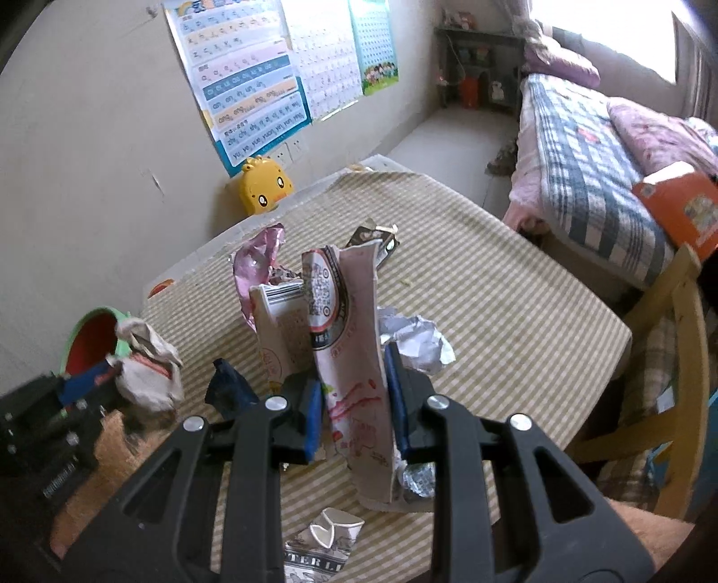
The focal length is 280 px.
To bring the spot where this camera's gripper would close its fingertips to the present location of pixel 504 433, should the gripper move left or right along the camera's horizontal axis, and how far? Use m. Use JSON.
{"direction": "right", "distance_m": 0.042}

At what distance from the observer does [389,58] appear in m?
1.10

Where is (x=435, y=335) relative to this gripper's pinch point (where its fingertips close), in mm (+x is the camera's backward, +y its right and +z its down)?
(-84, 61, 7)

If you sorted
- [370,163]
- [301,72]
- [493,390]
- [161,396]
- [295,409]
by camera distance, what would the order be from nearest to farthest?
[295,409] → [161,396] → [493,390] → [370,163] → [301,72]

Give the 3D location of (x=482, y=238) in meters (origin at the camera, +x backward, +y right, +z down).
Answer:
(-0.337, 0.165, -0.056)

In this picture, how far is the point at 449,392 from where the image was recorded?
8.99 inches

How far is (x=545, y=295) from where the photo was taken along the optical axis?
0.881 feet

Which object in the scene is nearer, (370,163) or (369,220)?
(369,220)

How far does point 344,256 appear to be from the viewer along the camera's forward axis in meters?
0.10

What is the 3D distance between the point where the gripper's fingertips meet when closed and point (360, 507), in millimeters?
160

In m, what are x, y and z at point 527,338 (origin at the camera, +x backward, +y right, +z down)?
(-0.243, 0.176, 0.060)

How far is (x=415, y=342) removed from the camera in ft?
0.71

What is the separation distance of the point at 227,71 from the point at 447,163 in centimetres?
112.0

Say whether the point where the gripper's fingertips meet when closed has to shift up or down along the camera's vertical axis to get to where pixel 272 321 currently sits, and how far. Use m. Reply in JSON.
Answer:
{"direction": "up", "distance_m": 0.020}

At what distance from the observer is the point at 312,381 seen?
0.297 feet

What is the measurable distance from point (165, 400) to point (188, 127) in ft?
2.25

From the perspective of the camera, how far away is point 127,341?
11.6cm

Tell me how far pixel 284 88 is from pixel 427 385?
0.94m

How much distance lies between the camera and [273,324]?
11.2cm

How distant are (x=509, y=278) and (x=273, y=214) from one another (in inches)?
14.57

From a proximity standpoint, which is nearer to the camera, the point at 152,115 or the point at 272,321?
the point at 272,321

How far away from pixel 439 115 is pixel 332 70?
1228 millimetres

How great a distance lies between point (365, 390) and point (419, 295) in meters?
0.22

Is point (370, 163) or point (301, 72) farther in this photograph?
point (301, 72)

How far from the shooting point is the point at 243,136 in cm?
67.5

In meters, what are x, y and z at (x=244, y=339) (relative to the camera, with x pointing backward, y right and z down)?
(-0.297, -0.131, 0.067)

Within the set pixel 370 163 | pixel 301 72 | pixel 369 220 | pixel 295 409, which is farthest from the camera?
pixel 301 72
